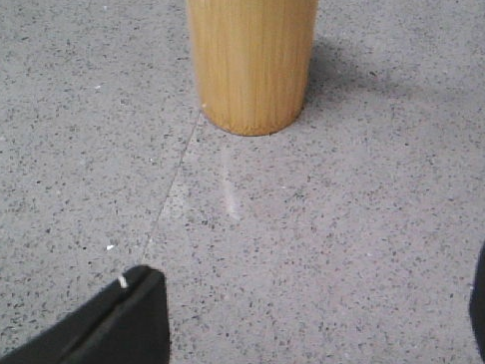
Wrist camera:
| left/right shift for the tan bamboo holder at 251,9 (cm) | 3.4 left |
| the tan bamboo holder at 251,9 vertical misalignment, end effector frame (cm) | 5.5 up |
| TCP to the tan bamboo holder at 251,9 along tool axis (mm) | 179 |
